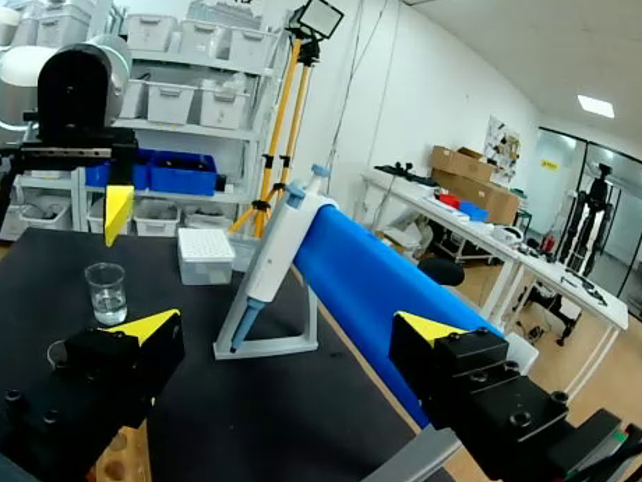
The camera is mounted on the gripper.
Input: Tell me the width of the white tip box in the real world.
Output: 11.2 cm
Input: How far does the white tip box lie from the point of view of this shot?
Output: 54.1 cm
